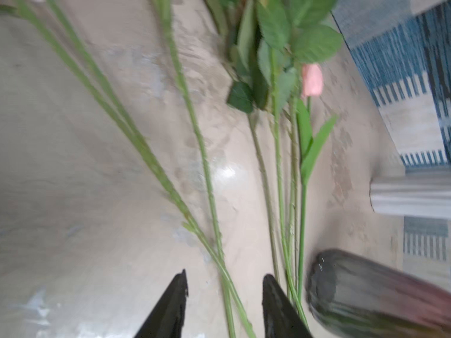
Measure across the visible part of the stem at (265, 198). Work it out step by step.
Actual size ≈ 17.3 cm
Opposite edges: (253, 123), (279, 275)
Size in pixels = √((279 - 253)² + (275 - 123)²) = 154 px
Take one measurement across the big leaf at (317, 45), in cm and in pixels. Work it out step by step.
Actual size ≈ 3.6 cm
Opposite edges: (303, 31), (329, 57)
Size in pixels = √((329 - 303)² + (57 - 31)²) = 37 px
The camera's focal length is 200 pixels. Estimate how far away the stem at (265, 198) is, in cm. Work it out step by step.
Depth = focal length · actual size / size in pixels = 200 · 17.3 / 154 = 22.5 cm
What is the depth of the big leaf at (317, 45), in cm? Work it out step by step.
Depth = focal length · actual size / size in pixels = 200 · 3.6 / 37 = 19.5 cm
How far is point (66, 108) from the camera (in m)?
0.12
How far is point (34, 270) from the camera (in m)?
0.11
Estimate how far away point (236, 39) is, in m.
0.20
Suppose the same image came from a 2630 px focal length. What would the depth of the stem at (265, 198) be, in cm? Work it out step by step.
Depth = focal length · actual size / size in pixels = 2630 · 17.3 / 154 = 295.4 cm
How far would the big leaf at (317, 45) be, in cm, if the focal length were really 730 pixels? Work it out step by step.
Depth = focal length · actual size / size in pixels = 730 · 3.6 / 37 = 71.0 cm
